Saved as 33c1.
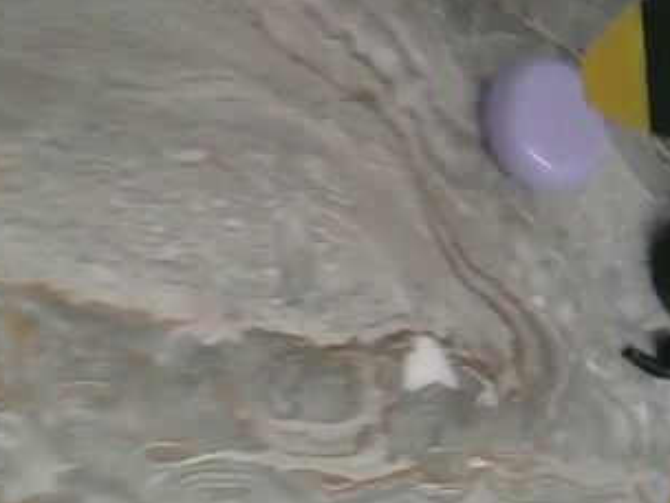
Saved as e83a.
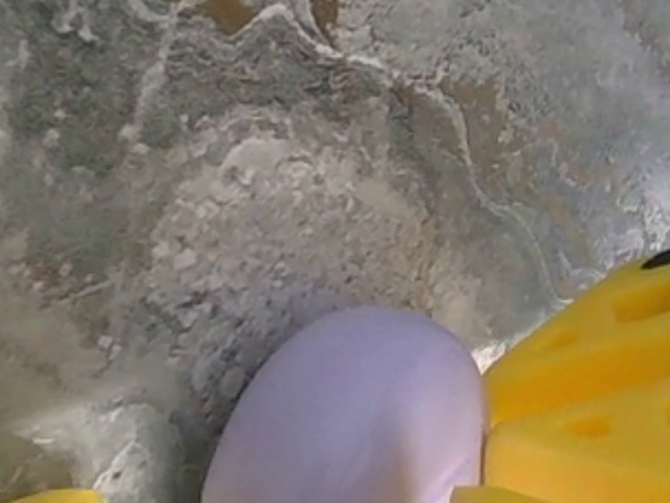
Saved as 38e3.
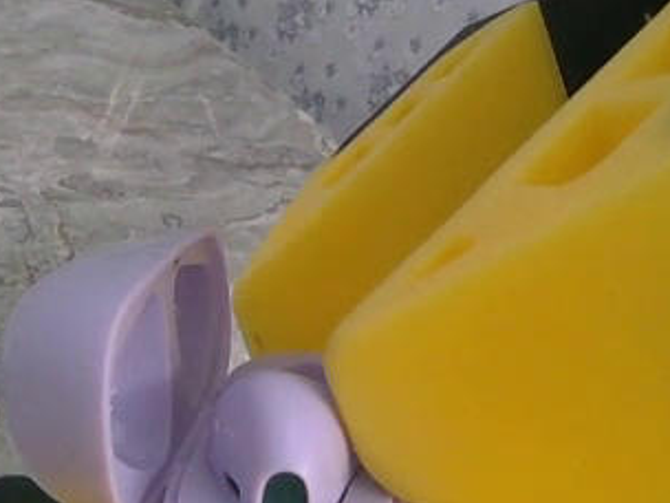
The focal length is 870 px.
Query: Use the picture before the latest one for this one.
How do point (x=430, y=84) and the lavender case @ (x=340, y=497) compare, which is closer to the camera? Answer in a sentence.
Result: Point (x=430, y=84) and the lavender case @ (x=340, y=497) differ in depth, and the closer of them is the lavender case @ (x=340, y=497).
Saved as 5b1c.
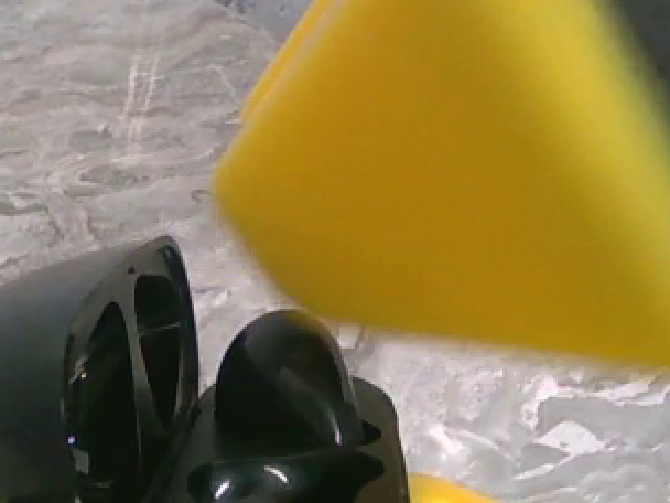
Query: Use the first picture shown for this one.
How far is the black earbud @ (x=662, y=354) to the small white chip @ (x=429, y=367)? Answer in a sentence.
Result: The Euclidean distance from the black earbud @ (x=662, y=354) to the small white chip @ (x=429, y=367) measures 11.4 cm.
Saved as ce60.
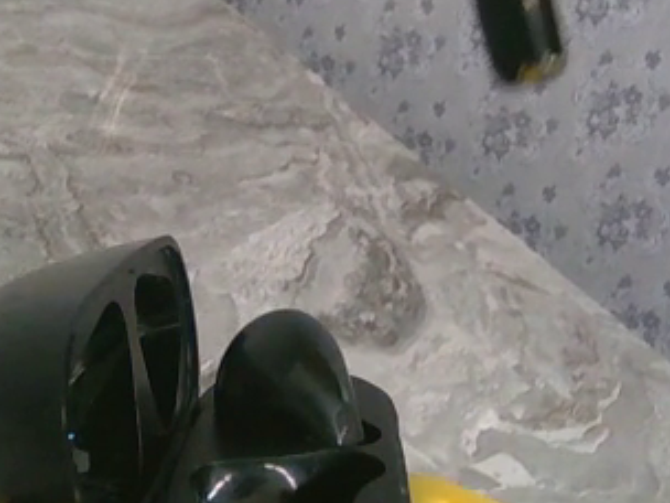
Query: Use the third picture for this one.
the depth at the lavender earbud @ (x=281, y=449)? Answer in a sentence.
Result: Seen from the camera, the lavender earbud @ (x=281, y=449) lies at a depth of 6.8 cm.
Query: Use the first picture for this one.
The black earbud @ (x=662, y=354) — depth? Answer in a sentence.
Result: The image puts the black earbud @ (x=662, y=354) at a depth of 35.1 cm.
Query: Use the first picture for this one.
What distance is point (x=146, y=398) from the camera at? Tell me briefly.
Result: From the lens, point (x=146, y=398) is about 23.7 cm away.
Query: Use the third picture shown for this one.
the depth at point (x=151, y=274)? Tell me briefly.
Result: The distance between the lens and point (x=151, y=274) is 7.5 cm.
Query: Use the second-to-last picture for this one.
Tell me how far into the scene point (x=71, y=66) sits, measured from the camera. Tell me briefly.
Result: The distance between the lens and point (x=71, y=66) is 56.7 cm.
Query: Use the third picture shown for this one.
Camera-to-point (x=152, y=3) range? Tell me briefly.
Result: Measured from the camera, point (x=152, y=3) is 74.3 cm away.
